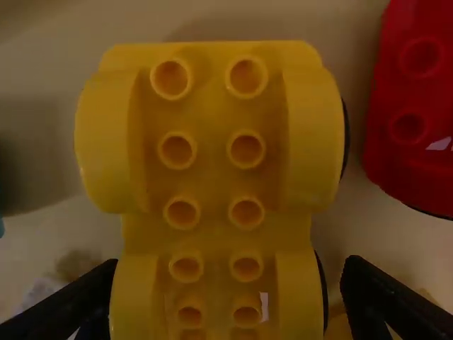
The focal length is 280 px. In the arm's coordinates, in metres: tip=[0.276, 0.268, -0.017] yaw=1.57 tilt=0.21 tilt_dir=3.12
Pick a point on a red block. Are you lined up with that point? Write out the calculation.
Red block: at (408, 157)
Going straight down, the gripper lands at: (234, 272)
Offset right in the image ≈ 0.046 m
Offset up in the image ≈ 0.043 m
Image right, in the arm's axes = (cos(yaw), sin(yaw)) = (cos(1.57), sin(1.57)) = (0.001, 1.000)
Image up, in the arm's axes = (-sin(yaw), cos(yaw)) = (-1.000, 0.001)
Move = offset right · image right + offset up · image up = 0.046 · (0.001, 1.000) + 0.043 · (-1.000, 0.001) = (-0.043, 0.046) m
Target = tip + move = (0.276, 0.268) + (-0.043, 0.046) = (0.233, 0.314) m
Length of the move = √((-0.043)² + 0.046²) = 0.063 m
Lined up (within 0.02 m)? 0.063 ≥ 0.02, so no
